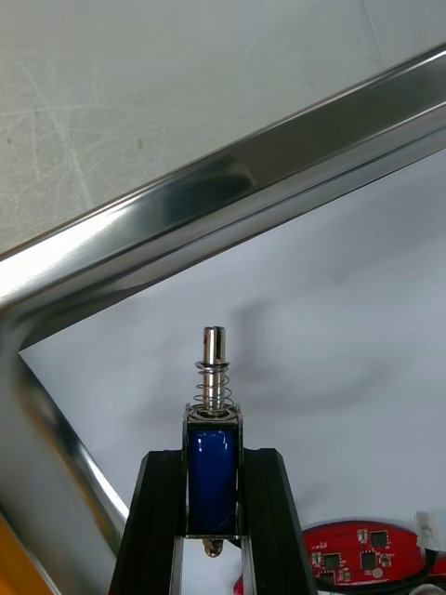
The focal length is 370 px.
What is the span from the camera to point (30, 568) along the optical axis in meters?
0.105

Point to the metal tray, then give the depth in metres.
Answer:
[233,200], 0.084 metres

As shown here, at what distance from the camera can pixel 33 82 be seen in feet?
0.348

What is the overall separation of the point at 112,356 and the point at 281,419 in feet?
0.201

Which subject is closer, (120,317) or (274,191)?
(274,191)

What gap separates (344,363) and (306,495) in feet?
0.171

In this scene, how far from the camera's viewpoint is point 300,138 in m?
0.081

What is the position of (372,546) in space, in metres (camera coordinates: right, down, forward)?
(0.058, 0.095, 0.133)

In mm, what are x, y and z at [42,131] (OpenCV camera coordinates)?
(-52, -47, 109)

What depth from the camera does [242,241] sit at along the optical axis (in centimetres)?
11.4

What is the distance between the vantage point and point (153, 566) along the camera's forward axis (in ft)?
0.217

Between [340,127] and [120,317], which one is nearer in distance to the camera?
[340,127]

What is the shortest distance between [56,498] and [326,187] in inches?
5.00

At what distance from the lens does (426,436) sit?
128 mm

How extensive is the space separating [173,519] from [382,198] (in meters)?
0.104

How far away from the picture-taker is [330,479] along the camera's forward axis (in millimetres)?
131

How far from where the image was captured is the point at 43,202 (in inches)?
4.44

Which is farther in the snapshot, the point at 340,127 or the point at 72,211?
the point at 72,211
